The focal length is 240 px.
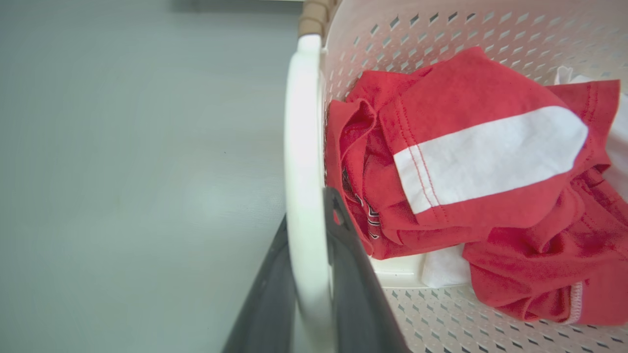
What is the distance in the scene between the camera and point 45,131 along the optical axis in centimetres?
31.1

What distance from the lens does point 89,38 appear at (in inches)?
12.49

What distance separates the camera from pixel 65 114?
296 mm

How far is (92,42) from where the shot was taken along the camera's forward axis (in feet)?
1.028

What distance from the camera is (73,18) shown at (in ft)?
1.121

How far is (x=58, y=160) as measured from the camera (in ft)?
0.961
